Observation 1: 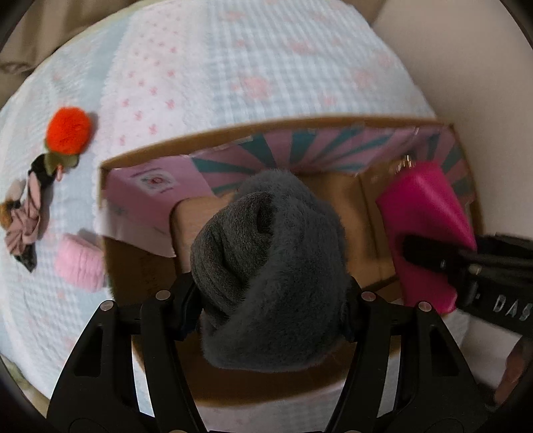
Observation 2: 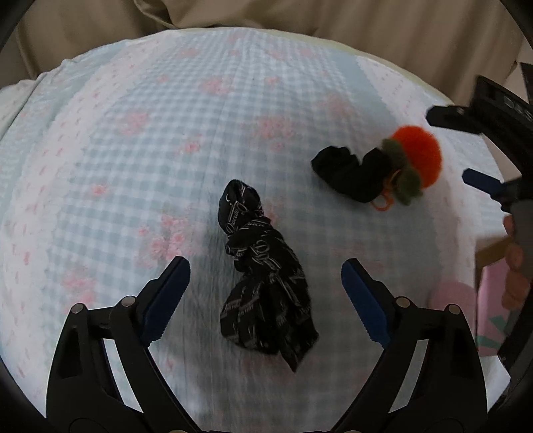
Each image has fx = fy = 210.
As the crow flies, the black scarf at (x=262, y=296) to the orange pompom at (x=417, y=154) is 20.1 centimetres.
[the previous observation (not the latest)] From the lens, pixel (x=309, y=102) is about 18.8 centimetres away.
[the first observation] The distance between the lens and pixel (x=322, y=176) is 17.6 centimetres.
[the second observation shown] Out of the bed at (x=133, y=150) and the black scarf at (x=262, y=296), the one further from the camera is the bed.
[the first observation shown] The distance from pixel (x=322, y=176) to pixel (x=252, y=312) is 14.0 centimetres.
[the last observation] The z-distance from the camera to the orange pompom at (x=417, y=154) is 16.5 centimetres.
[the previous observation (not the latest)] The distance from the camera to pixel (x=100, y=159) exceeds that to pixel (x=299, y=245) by 8.8 centimetres.
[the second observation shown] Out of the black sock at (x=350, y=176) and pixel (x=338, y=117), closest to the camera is the black sock at (x=350, y=176).
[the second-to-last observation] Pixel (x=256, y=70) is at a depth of 19.0 centimetres.
